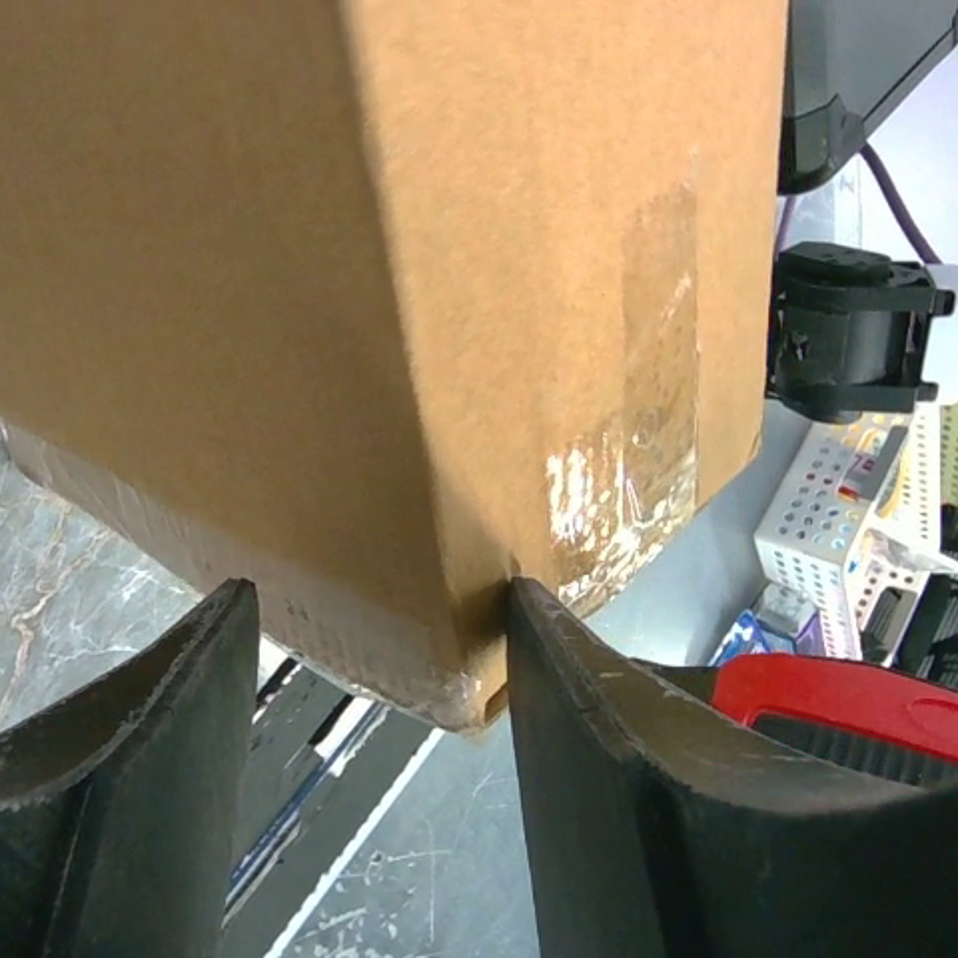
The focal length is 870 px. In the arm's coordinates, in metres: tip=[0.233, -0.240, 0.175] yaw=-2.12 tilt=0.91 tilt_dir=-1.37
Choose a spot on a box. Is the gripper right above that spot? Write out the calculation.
Box: pixel (346, 244)
Going straight down, the gripper lands at: (376, 589)
Offset right in the picture ≈ -0.018 m
Offset up in the picture ≈ 0.058 m
Picture right, in the arm's axes = (cos(yaw), sin(yaw)) = (cos(-2.12), sin(-2.12)) = (-0.522, -0.853)
Picture up, in the arm's axes = (-sin(yaw), cos(yaw)) = (0.853, -0.522)
Move = offset right * picture right + offset up * picture up = -0.018 * (-0.522, -0.853) + 0.058 * (0.853, -0.522) = (0.059, -0.015) m
Target = tip + move = (0.233, -0.240) + (0.059, -0.015) = (0.292, -0.255) m
Distance to move = sqrt(0.059^2 + (-0.015)^2) = 0.061 m
Lined up (within 0.02 m)? 0.061 >= 0.02, so no
